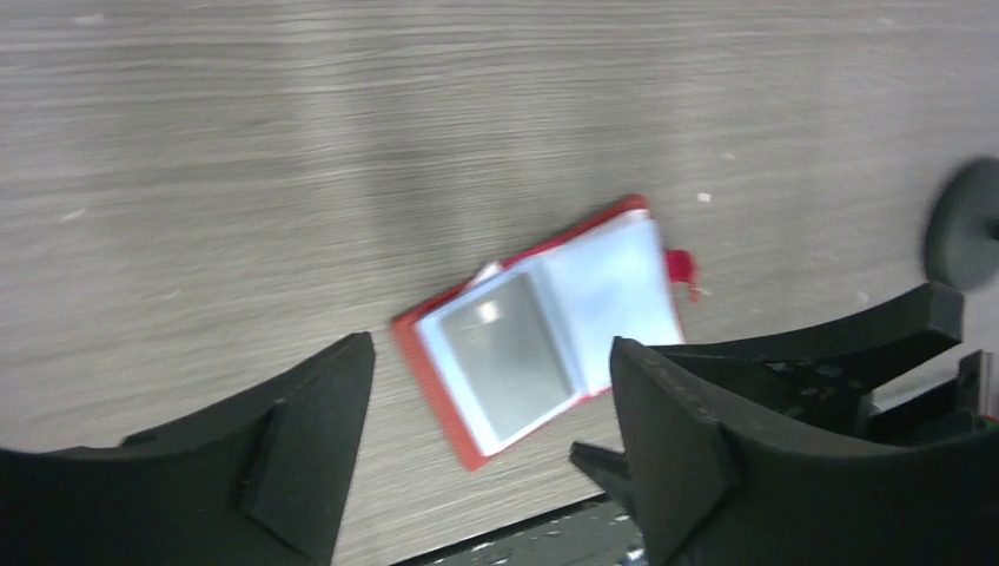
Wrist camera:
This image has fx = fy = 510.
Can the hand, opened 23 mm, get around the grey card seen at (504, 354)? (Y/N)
N

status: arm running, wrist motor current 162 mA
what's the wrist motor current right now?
162 mA

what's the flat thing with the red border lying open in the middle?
it looks like a small red wallet or card holder, opened out to show a grey panel and a pale white one.

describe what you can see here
a small red-edged, folding item lies open on a streaky grey surface, with a grey panel on one side and a pale one on the other. black gripper fingers reach in from the bottom, and there are more dark objects along the right side.

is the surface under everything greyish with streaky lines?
yes, it is

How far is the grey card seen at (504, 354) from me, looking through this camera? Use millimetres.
275 mm

